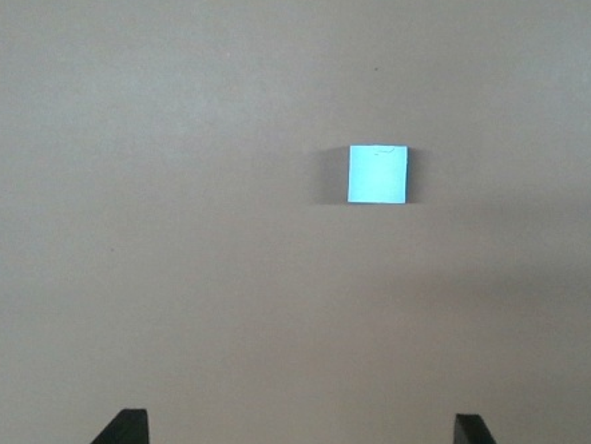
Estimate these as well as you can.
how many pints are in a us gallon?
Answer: there are 8 pints in a us gallon.
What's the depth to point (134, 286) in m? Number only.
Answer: 0.650
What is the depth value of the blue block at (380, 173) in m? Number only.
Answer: 0.539
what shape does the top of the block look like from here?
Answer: it looks like a square.
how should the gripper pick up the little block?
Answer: close the two jaws on opposite flat sides of it and lift straight up.
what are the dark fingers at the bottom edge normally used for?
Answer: gripping and picking things up
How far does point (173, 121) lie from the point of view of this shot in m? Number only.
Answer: 0.618
